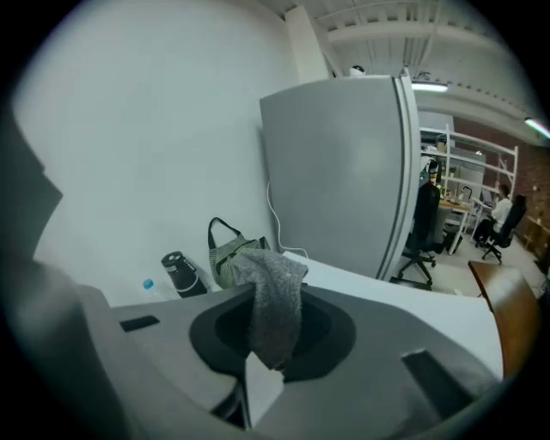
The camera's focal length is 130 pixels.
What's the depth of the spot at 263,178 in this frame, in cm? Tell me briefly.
About 69 centimetres from the camera.
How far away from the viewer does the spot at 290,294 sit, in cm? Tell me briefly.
Somewhere near 8 centimetres.
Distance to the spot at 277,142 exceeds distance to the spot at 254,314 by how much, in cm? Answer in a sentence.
The gap is 41 centimetres.
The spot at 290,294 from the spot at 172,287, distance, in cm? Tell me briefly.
Roughly 56 centimetres in a straight line.
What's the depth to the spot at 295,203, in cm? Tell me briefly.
57 centimetres or so.
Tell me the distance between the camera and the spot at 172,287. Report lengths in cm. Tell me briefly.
Roughly 39 centimetres from the viewpoint.
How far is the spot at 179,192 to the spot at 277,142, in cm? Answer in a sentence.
I get 43 centimetres.
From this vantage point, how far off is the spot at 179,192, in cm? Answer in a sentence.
That's 41 centimetres.
